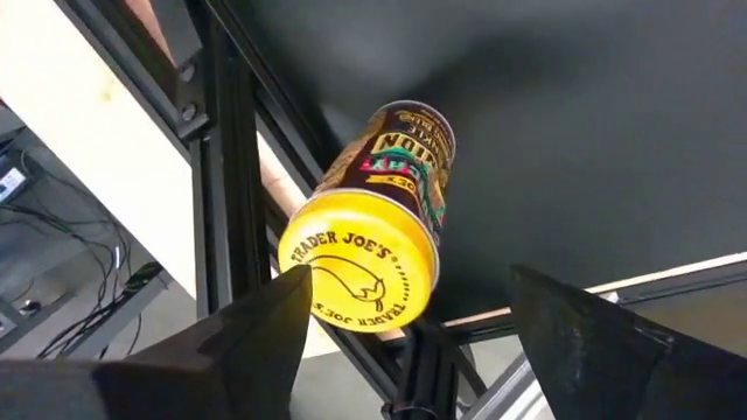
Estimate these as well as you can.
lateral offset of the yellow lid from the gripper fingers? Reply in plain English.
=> Seen from the wrist camera, the yellow lid is offset from the fingertips by 0.6 inches to the left.
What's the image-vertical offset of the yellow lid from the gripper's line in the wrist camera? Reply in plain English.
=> The TCP, moving up or down in the tool frame to center on the yellow lid, needs to go 0.5 inches up.
